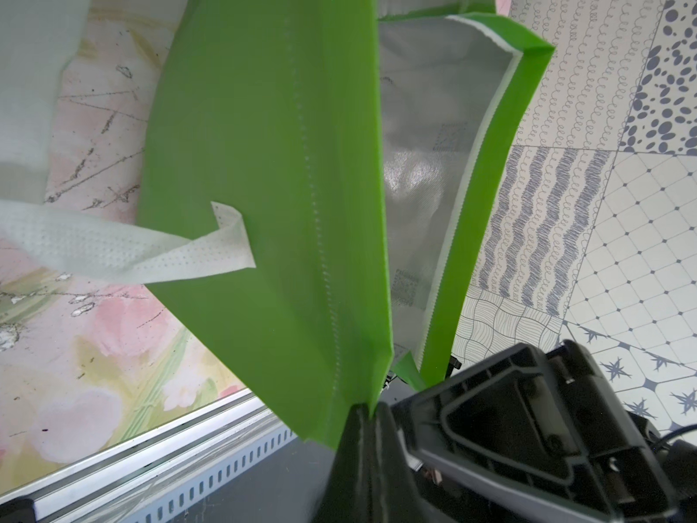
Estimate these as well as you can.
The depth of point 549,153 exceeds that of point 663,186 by 13.1 cm.
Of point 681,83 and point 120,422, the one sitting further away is point 681,83.
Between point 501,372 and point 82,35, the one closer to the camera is point 501,372.
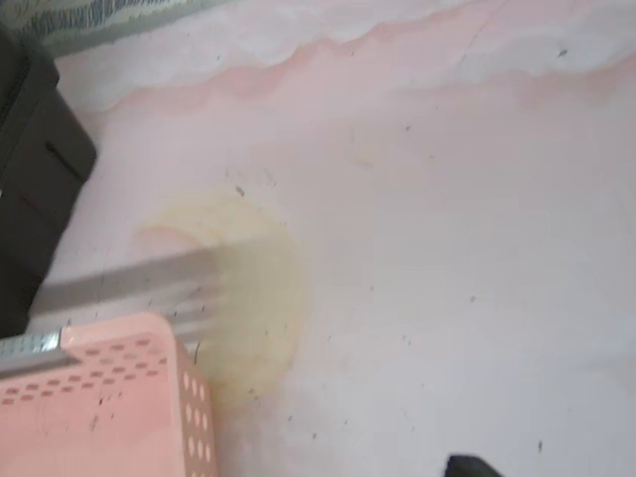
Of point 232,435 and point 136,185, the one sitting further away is point 136,185.
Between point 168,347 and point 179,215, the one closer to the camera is point 168,347.
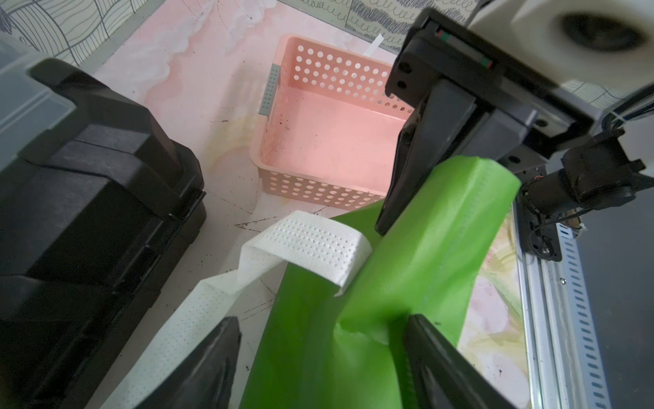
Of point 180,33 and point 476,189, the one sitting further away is point 180,33.
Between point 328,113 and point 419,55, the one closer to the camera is point 419,55.
